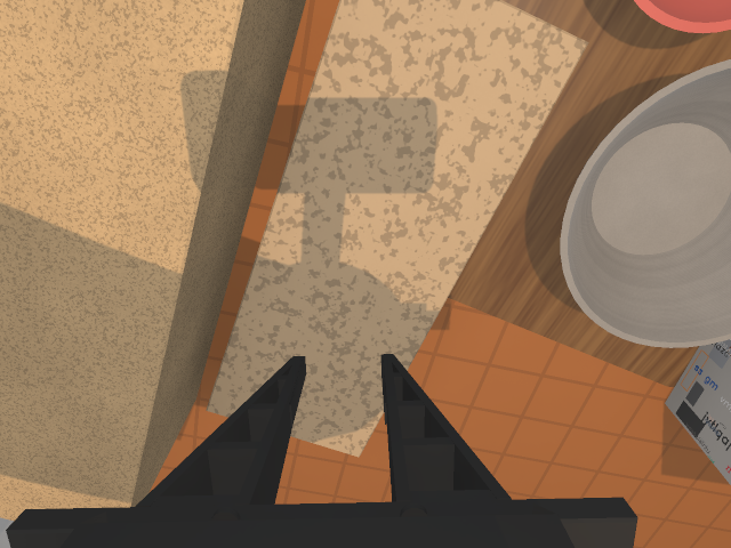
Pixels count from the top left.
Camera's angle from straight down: 26°
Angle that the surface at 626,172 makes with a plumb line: 90°
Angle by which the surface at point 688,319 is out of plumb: 31°
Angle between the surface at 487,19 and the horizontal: 0°
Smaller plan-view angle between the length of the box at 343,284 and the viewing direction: 20°
